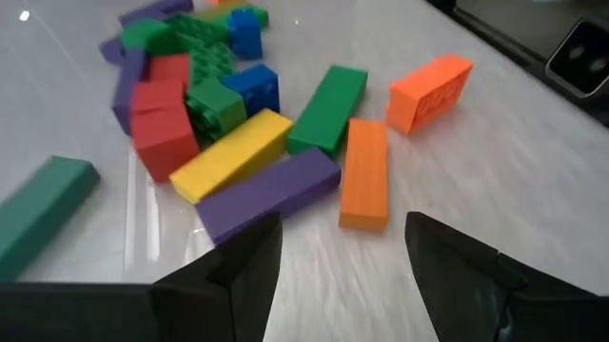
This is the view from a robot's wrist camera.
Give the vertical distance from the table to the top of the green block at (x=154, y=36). approximately 1.2 inches
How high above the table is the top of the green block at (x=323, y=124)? approximately 0.7 inches
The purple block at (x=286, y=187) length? approximately 3.0 inches
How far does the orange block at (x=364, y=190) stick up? approximately 0.6 inches
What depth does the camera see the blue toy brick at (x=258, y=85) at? approximately 7.6 inches
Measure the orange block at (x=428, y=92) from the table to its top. approximately 1.3 inches
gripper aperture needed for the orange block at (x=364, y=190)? approximately 0.9 inches
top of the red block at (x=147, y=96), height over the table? approximately 1.2 inches
